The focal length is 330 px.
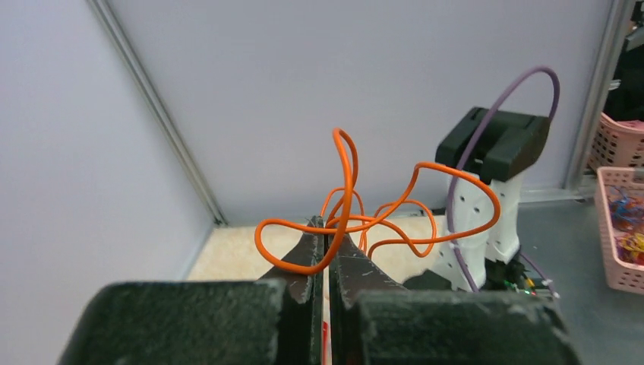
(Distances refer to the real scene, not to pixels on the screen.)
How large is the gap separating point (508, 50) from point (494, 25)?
64 millimetres

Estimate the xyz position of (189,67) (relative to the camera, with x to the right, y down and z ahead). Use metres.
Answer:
(-0.338, -0.282, 0.799)

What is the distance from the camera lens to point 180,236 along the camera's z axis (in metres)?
0.92

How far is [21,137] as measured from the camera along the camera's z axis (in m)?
0.56

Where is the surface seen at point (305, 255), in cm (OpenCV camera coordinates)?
(-0.7, 2.3, 10.1)

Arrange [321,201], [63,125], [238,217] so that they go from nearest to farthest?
[63,125]
[321,201]
[238,217]

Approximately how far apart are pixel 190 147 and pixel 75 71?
1.079ft

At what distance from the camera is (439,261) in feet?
1.57

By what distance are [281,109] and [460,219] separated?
1.800ft

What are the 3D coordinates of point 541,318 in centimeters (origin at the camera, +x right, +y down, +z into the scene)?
(2.2, 1.4, 3.3)

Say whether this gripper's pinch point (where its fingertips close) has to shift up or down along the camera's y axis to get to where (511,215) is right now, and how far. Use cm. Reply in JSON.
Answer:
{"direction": "down", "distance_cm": 3.0}

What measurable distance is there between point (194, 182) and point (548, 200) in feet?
3.21

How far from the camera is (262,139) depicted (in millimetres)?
894

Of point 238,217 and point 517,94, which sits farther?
point 238,217

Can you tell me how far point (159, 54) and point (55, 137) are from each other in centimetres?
30.4

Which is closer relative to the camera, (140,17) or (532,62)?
(532,62)

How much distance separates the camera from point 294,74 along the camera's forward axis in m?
0.77

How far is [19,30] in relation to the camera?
579mm

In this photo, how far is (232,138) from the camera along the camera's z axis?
2.971 ft

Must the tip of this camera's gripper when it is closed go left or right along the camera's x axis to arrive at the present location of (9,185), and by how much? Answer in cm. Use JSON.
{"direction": "left", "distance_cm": 52.7}

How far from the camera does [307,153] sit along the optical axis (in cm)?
90.1

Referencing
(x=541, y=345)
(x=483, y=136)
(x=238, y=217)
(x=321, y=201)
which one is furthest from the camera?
(x=238, y=217)

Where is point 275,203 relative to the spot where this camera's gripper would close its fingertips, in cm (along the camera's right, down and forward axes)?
(-16.3, 4.6, 87.7)

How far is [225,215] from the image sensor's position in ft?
3.58

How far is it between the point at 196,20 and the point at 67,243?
532mm

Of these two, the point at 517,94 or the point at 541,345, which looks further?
the point at 517,94

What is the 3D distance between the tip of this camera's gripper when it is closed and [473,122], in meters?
0.36
